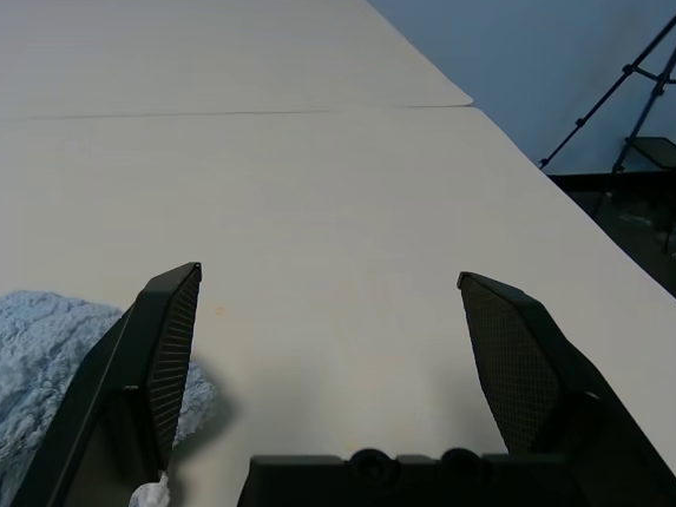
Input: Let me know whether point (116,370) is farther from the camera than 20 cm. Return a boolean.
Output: False
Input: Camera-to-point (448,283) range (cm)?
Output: 23.3 cm.
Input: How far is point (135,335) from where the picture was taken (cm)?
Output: 8.7 cm.
